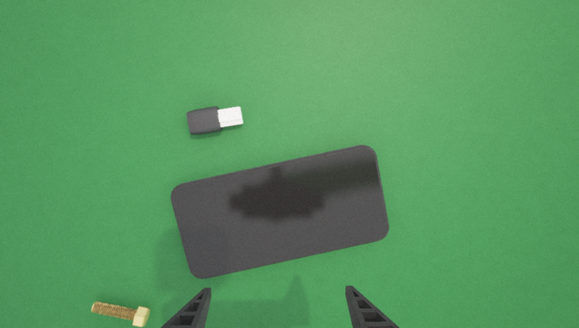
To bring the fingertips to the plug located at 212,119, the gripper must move 4.4 cm to the left, 6.6 cm up and 9.2 cm forward.
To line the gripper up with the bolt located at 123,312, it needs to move 11.4 cm to the left.
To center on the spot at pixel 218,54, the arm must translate left.
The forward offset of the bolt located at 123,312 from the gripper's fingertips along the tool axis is 6.9 cm.
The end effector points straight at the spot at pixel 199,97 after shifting 5.5 cm to the left and 7.9 cm up.
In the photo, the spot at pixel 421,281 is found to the right of the gripper.
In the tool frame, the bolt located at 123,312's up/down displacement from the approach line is 7.1 cm down.
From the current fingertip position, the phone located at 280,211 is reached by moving 0.2 cm to the right, 0.1 cm up and 8.5 cm forward.
